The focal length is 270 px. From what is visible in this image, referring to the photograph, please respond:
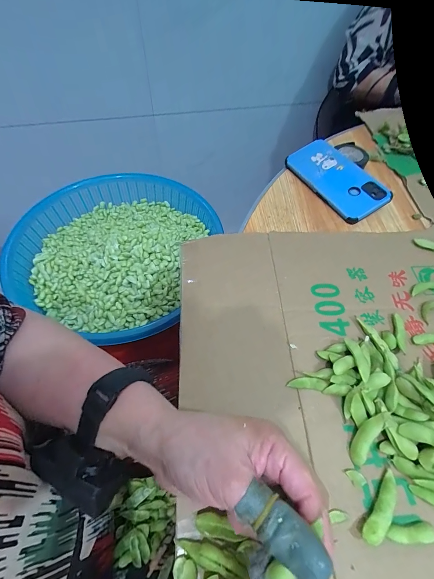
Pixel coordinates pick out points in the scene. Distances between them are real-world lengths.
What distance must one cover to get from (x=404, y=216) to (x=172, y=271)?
37.3 cm

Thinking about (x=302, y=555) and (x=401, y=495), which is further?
(x=401, y=495)

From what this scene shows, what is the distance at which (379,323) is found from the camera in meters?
0.31

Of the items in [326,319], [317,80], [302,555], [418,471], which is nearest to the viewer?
[302,555]

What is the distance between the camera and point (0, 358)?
231mm

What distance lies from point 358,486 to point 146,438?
0.601ft

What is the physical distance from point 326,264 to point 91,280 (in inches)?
15.23

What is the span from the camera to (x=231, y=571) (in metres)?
0.18

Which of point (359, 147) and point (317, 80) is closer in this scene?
point (359, 147)

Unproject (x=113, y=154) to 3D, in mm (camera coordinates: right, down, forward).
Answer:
(-395, -514, 1038)

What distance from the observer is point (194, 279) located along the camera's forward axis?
1.078 ft

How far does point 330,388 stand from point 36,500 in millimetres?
269

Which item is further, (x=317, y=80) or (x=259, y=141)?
(x=259, y=141)

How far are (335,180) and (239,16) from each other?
13.35 inches

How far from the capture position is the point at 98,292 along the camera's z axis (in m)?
0.48

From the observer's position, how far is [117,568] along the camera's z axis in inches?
13.62

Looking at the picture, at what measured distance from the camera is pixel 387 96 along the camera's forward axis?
69.6 cm

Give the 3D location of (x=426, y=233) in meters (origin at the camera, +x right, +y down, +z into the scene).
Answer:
(0.290, -0.078, 0.378)

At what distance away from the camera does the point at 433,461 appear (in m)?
0.22

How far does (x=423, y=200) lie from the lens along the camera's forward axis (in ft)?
1.38

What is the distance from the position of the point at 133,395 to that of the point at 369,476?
0.21 metres

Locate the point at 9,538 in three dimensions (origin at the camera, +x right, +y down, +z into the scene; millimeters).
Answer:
(-142, 171, 187)

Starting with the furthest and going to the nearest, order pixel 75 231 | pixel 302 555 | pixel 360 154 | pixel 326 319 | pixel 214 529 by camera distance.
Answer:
pixel 75 231 → pixel 360 154 → pixel 326 319 → pixel 214 529 → pixel 302 555
